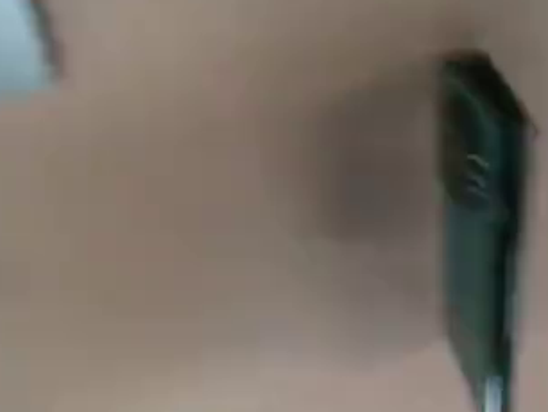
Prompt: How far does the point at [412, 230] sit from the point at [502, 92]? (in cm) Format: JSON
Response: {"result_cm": 9.6}

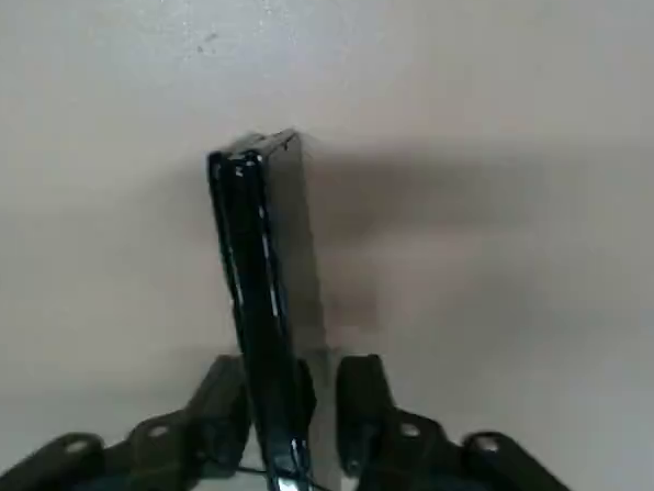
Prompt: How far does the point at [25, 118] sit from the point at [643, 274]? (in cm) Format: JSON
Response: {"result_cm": 23.9}

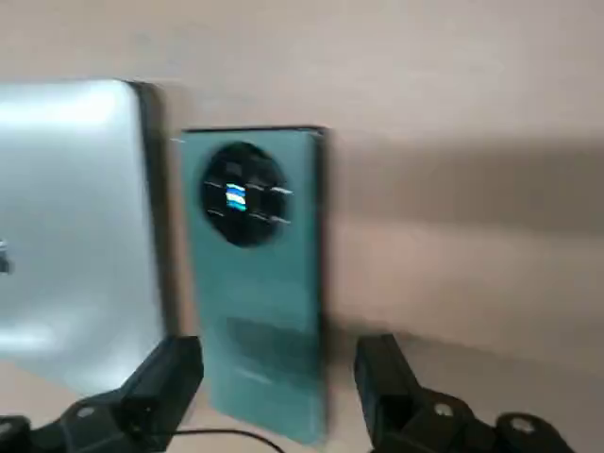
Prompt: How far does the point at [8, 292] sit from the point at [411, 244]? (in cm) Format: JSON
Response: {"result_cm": 28.8}

